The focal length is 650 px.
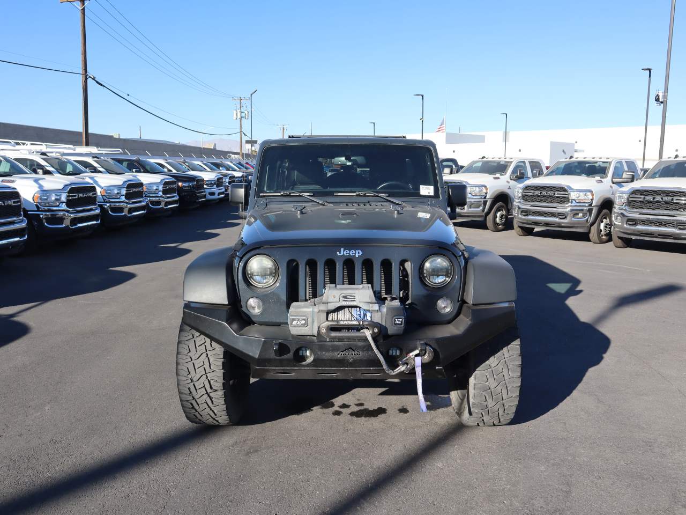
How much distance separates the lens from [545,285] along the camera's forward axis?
30.0 ft

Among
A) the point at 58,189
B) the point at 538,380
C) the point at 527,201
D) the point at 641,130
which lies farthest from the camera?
the point at 641,130

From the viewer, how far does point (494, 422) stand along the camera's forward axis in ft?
13.4

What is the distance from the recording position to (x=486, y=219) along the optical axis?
56.0 ft

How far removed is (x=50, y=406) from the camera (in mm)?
4582

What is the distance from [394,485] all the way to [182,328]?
1590 millimetres

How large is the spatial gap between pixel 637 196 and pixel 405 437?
34.2 ft

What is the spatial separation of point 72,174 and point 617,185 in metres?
13.0

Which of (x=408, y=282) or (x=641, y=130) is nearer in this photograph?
(x=408, y=282)

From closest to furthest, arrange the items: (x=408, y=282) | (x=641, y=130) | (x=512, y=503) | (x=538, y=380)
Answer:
(x=512, y=503)
(x=408, y=282)
(x=538, y=380)
(x=641, y=130)

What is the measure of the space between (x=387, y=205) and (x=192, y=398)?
207cm

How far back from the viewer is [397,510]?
3199 millimetres

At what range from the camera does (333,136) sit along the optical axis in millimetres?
5629

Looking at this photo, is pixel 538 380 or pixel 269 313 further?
pixel 538 380

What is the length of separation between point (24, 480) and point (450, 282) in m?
2.62

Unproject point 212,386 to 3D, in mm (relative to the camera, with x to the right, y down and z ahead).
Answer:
(-795, 786, 3932)

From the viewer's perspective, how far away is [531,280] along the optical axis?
945 cm

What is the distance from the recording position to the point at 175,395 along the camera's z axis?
480 centimetres

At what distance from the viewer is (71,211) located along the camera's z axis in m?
12.4

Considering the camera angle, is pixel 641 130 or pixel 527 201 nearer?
pixel 527 201

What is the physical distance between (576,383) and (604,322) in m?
2.27

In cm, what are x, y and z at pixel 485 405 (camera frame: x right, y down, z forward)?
(89, 92, 400)

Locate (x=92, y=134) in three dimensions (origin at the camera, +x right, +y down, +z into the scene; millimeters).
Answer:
(-17634, -8637, 45500)
